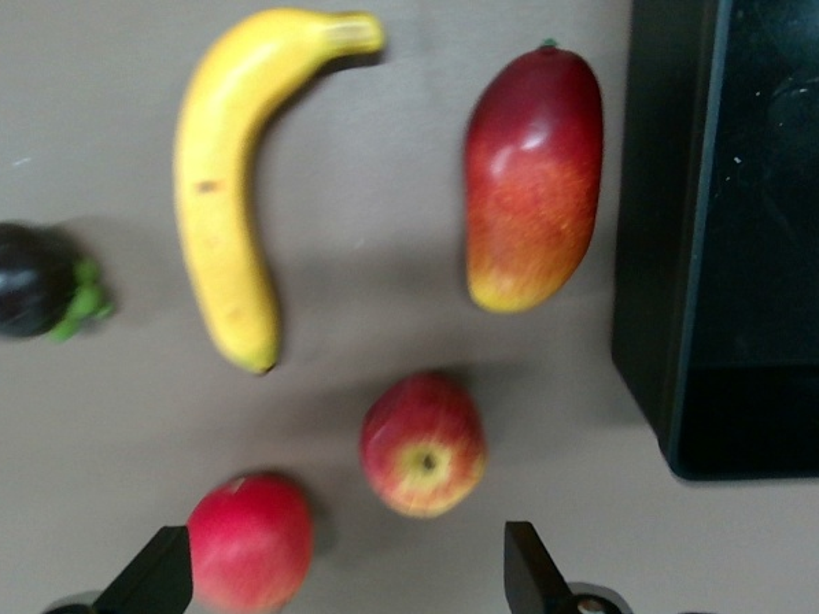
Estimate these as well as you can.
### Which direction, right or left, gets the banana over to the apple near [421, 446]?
right

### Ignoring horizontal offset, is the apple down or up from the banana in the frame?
down

